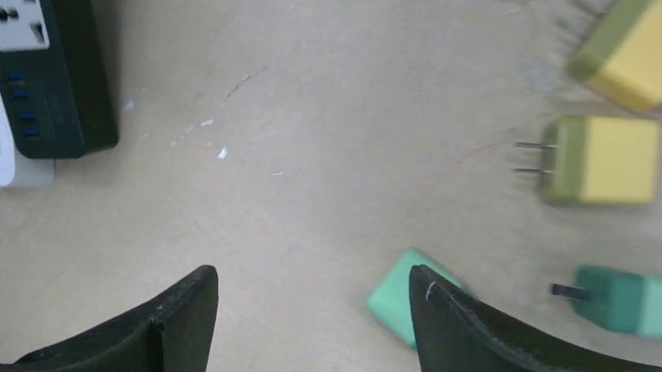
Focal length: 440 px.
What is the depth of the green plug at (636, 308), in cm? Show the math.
Actual size ≈ 2.5 cm
Edges: (632, 333), (642, 276)
Size in pixels = √((642 − 632)² + (333 − 276)²) = 58 px
Distance = focal length × actual size ÷ size in pixels = 440 × 2.5 ÷ 58 = 19.0 cm
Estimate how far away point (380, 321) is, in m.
0.251
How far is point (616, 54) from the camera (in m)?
0.201
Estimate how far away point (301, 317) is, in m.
0.261
